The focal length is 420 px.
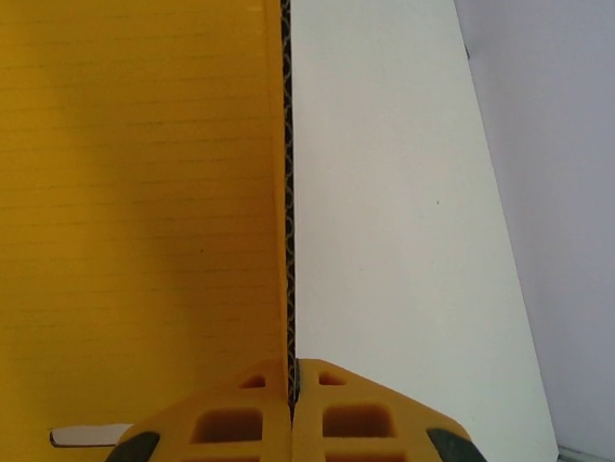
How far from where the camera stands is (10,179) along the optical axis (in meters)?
0.103

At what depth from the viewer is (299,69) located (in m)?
0.213

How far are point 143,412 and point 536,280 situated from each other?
18.45 inches

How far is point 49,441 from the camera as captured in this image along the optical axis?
118 millimetres

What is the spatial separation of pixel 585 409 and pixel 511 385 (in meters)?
0.157

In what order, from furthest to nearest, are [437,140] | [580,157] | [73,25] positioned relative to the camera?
[580,157] > [437,140] > [73,25]

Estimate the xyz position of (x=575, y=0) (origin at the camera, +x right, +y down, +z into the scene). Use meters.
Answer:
(0.209, -0.180, 0.331)

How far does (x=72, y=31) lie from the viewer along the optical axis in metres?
0.096

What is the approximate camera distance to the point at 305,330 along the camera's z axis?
0.725 feet

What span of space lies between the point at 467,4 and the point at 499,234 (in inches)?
8.36

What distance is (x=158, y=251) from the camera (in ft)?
0.351

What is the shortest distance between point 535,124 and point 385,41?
207 millimetres

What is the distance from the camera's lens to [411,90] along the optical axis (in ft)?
0.953

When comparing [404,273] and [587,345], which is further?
[587,345]

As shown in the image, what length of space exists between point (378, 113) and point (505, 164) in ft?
0.750

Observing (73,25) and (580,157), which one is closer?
(73,25)

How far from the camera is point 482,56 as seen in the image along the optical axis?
0.391 meters

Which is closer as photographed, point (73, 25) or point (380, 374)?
point (73, 25)

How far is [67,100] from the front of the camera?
0.099 metres

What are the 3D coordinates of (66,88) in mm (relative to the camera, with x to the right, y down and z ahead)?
(-58, -34, 98)

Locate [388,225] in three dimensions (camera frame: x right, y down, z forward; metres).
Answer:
(0.052, -0.004, 0.273)

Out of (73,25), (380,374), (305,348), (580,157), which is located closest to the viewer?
(73,25)
